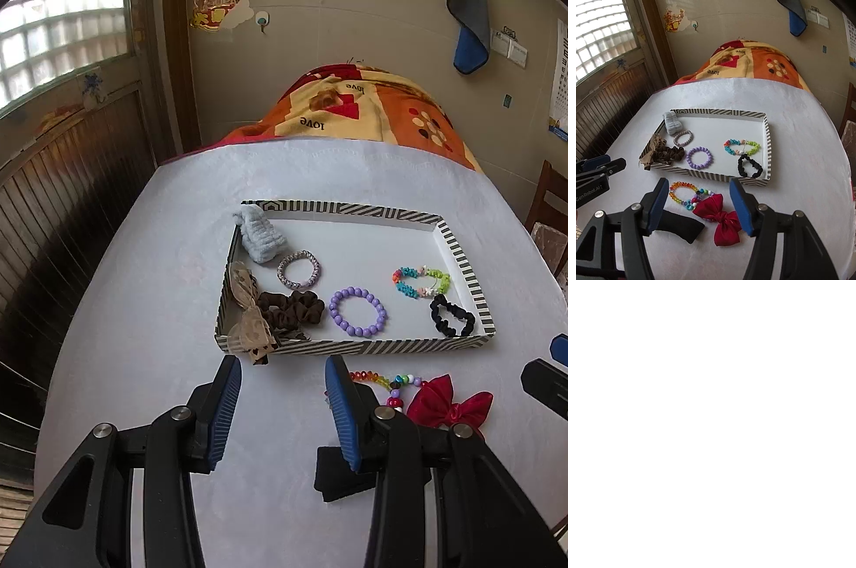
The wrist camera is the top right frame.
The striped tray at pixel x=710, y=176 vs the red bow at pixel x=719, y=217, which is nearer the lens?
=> red bow
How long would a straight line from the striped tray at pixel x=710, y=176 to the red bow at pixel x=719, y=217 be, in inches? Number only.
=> 3.7
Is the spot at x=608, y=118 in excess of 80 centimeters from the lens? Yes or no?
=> No
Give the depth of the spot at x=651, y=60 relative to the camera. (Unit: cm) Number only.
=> 65.9
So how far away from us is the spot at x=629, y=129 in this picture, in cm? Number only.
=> 46.5
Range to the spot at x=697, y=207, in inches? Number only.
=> 9.1
